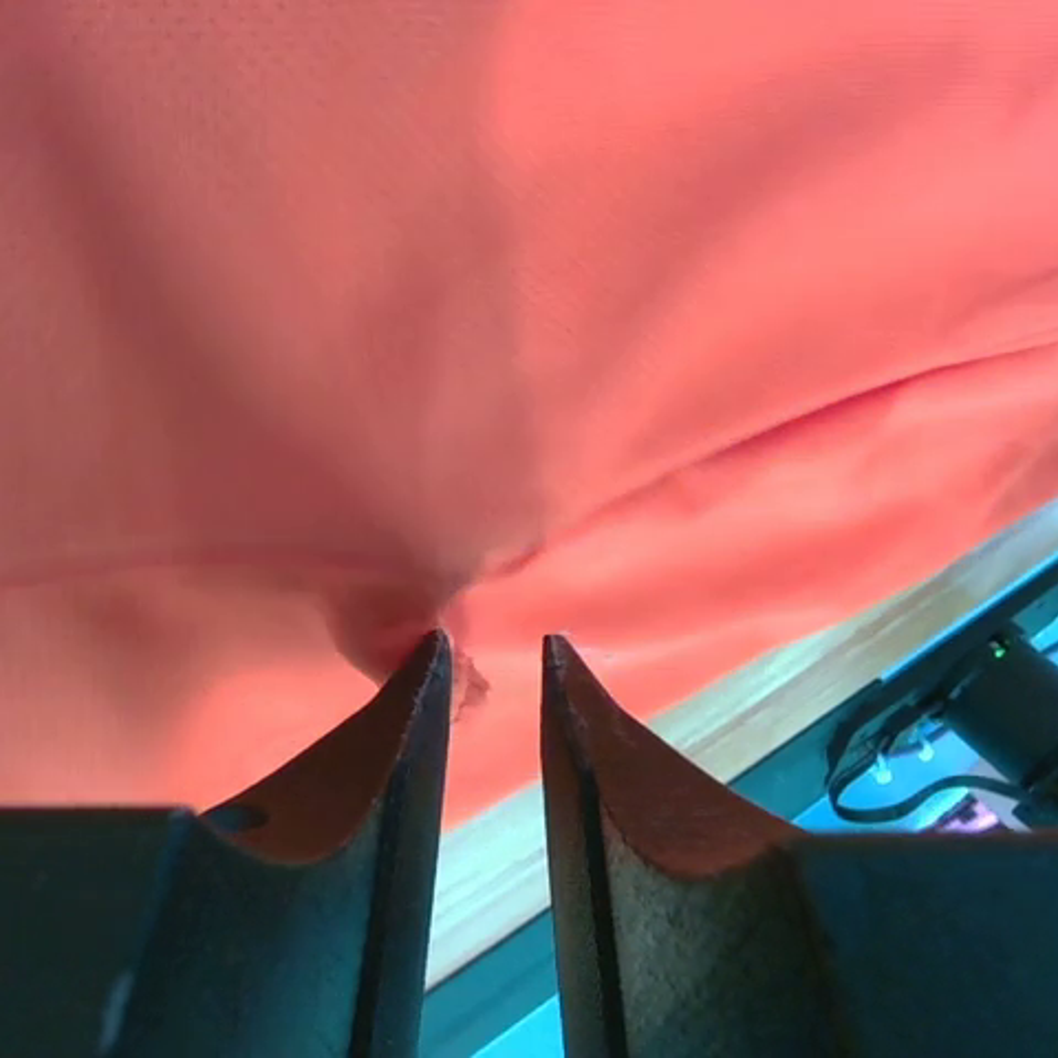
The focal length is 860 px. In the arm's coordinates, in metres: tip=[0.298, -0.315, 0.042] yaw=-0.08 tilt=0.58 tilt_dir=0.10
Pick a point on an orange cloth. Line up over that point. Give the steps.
Orange cloth: at (236, 342)
Spot straight below the gripper: (438, 585)
Error right in the image ≈ -0.027 m
Error up in the image ≈ 0.060 m
Image right, in the arm's axes = (cos(yaw), sin(yaw)) = (cos(-0.08), sin(-0.08)) = (0.997, -0.080)
Image up, in the arm's axes = (-sin(yaw), cos(yaw)) = (0.080, 0.997)
Move = error right * image right + error up * image up = -0.027 * (0.997, -0.080) + 0.060 * (0.080, 0.997) = (-0.022, 0.062) m
New position = tip + move = (0.298, -0.315) + (-0.022, 0.062) = (0.276, -0.253) m
Length of the move = sqrt((-0.022)^2 + 0.062^2) = 0.066 m
Already lined up (within 0.02 m)? 0.066 >= 0.02, so no
